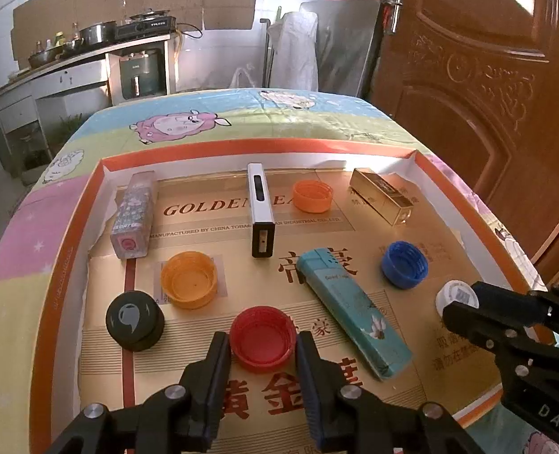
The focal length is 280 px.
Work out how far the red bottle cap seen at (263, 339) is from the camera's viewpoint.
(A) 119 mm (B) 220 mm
A

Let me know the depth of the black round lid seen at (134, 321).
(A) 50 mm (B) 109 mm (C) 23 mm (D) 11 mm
B

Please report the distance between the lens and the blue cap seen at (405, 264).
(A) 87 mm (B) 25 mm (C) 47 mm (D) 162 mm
D

